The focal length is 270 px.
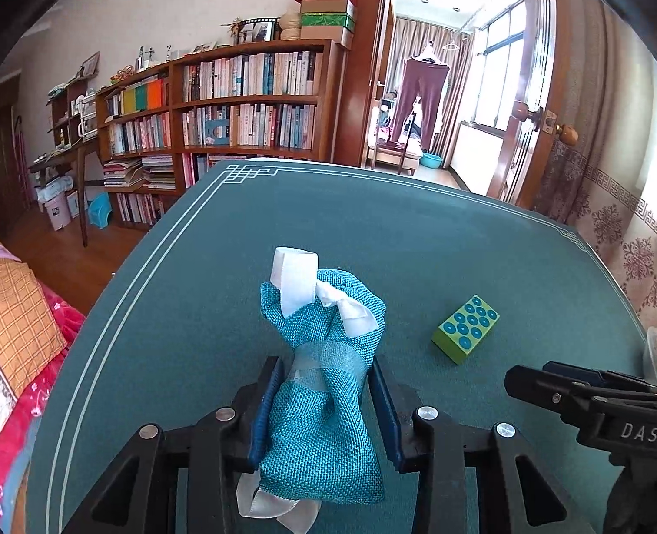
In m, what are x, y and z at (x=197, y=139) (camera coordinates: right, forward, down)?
(-0.679, 1.168, -0.684)

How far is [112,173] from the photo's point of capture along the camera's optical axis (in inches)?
51.33

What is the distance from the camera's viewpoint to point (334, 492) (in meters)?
0.061

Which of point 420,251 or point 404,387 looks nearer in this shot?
point 404,387

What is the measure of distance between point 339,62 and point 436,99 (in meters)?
1.503

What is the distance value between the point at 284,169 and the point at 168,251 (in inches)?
9.19

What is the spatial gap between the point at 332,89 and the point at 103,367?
1.195 m

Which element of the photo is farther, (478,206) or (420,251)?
(478,206)

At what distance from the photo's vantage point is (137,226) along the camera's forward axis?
157.7 cm

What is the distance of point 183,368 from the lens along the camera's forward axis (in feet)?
0.463

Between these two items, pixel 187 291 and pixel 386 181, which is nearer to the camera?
pixel 187 291

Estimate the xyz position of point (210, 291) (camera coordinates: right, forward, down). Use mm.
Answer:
(-91, 193, 18)

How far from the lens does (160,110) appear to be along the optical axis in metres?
1.057

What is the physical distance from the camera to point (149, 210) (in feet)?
4.900

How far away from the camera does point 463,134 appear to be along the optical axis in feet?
10.840

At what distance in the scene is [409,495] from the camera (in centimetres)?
9.5

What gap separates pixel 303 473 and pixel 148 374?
127mm

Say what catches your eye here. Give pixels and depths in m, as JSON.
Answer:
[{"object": "teal pouch", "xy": [323, 426], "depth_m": 0.080}]
